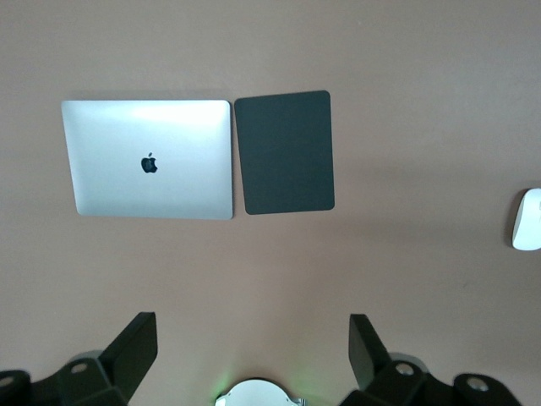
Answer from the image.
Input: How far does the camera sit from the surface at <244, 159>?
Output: ~58.6 cm.
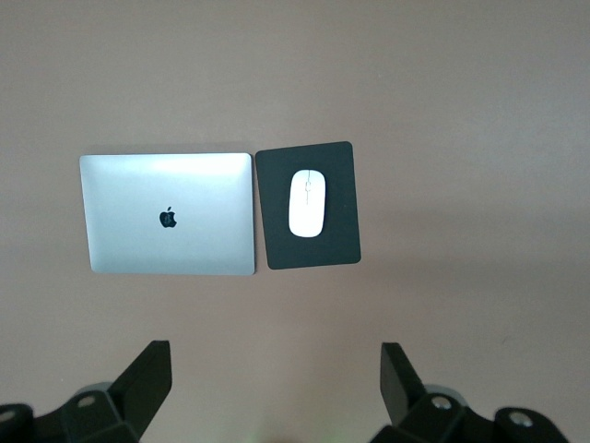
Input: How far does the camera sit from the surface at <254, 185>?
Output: ~61.3 cm.
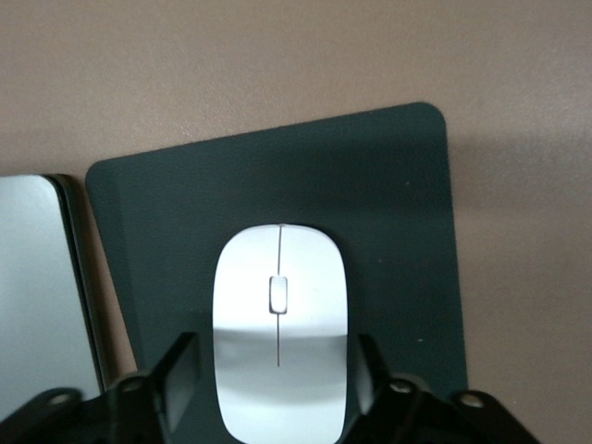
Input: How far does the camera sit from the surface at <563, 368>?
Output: ~16.9 cm.
